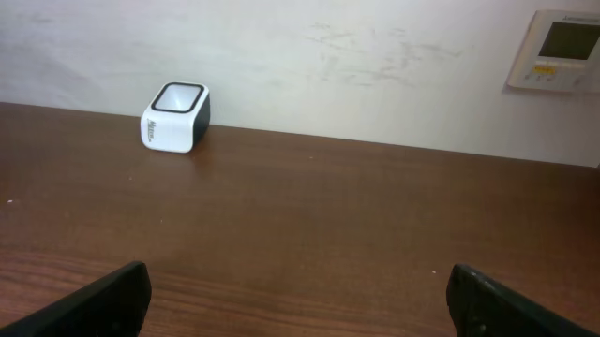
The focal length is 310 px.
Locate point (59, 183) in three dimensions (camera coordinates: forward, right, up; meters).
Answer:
(0.416, -0.328, -0.022)

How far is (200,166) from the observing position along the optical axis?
1.600 feet

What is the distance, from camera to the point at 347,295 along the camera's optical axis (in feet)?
0.963

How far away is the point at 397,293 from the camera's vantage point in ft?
0.986

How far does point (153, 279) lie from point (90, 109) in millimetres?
528

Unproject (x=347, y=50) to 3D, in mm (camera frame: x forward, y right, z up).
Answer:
(547, 90, 212)

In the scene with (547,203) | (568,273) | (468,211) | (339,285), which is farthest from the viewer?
(547,203)

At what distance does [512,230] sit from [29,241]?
0.581 meters

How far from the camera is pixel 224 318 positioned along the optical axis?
0.859ft

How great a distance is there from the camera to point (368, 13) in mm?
516

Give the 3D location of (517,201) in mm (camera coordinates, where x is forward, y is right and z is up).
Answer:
(473, 347, -54)

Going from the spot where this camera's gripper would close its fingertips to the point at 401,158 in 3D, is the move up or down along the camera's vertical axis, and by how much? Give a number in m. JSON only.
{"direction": "up", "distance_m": 0.051}

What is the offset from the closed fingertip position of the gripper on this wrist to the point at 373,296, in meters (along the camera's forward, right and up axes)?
(0.200, 0.074, -0.091)

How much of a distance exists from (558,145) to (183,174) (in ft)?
2.324

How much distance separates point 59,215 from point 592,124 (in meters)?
0.883

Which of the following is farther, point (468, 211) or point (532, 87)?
point (532, 87)

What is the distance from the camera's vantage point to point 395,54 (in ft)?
1.782

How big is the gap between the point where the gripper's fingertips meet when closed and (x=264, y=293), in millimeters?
213

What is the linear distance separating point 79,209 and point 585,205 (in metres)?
0.736

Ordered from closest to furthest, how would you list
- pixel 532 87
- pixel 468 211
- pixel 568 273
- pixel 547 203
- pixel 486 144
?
pixel 568 273 → pixel 468 211 → pixel 547 203 → pixel 532 87 → pixel 486 144

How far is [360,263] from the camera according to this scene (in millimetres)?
332

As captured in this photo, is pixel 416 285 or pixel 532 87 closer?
pixel 416 285

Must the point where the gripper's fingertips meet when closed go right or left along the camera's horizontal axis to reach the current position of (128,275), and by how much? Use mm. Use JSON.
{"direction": "left", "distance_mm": 47}

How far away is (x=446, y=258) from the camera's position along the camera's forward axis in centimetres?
34.9

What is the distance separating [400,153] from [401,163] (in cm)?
4.3

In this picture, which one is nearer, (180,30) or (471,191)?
(471,191)

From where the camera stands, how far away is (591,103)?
55.5 cm
